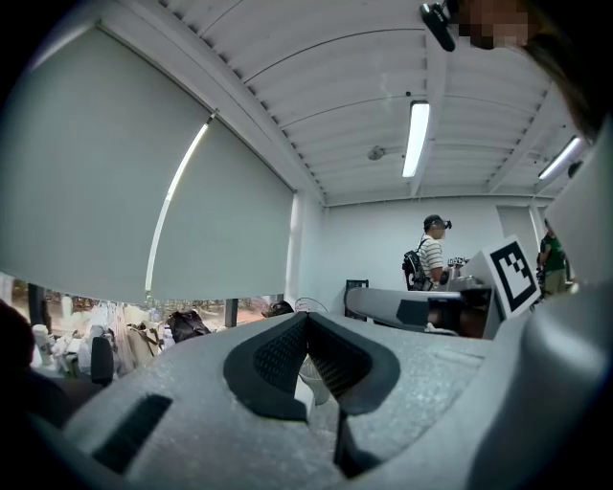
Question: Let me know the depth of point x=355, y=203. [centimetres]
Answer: Somewhere near 320.6 centimetres.

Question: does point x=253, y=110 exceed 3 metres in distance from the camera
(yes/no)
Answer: no

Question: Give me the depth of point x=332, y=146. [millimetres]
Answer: 1932 millimetres from the camera.

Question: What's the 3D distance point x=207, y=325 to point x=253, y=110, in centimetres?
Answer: Roughly 236.7 centimetres.

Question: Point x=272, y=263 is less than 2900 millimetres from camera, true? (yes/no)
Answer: yes

